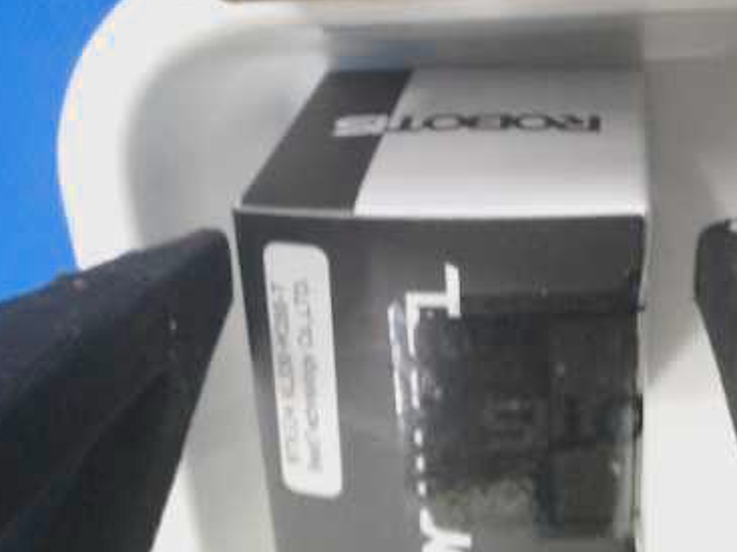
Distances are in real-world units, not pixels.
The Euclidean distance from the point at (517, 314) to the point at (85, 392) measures 2.1 inches.
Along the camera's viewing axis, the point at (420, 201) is 5.8 inches out.
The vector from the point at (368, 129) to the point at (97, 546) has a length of 2.6 inches.
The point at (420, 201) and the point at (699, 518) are 4.1 inches apart.
